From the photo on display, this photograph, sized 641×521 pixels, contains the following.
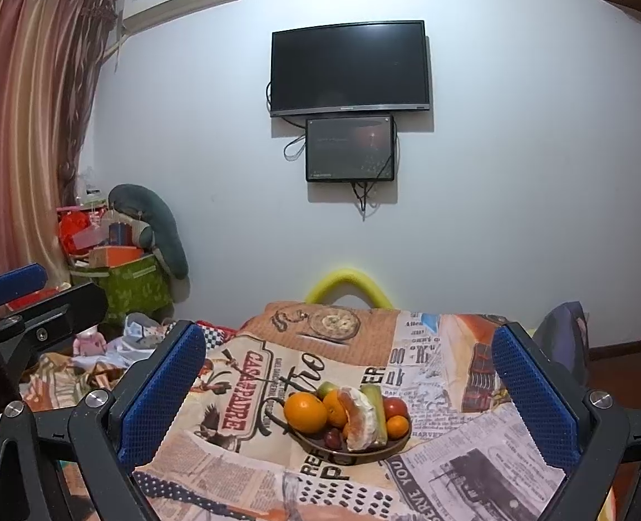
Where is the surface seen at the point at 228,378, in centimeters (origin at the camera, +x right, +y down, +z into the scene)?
(-18.1, 23.3, 63.3)

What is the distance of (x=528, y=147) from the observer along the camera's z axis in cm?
129.3

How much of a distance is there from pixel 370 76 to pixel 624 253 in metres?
1.571

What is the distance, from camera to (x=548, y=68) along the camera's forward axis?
1.171 meters

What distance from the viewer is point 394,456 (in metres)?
0.436

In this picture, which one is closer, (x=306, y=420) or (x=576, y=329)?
(x=306, y=420)

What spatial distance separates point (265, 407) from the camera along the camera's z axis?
55.2 centimetres

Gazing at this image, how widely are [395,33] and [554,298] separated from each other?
4.828 feet

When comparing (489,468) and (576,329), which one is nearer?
(489,468)

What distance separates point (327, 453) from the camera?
1.485ft

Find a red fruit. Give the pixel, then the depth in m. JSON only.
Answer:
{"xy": [394, 408], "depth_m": 0.499}

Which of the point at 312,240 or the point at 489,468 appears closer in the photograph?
the point at 489,468

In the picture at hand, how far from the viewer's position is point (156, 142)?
5.599 feet

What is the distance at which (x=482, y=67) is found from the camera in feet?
4.123

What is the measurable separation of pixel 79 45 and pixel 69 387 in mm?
1926

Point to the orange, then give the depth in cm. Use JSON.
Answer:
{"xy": [305, 411], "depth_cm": 46.5}

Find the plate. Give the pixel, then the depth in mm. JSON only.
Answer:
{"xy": [395, 447], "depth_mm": 454}

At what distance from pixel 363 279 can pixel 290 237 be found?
398mm

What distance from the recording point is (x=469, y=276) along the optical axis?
1.494m

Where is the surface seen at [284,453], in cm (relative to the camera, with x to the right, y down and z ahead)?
(-5.7, 28.4, 44.8)
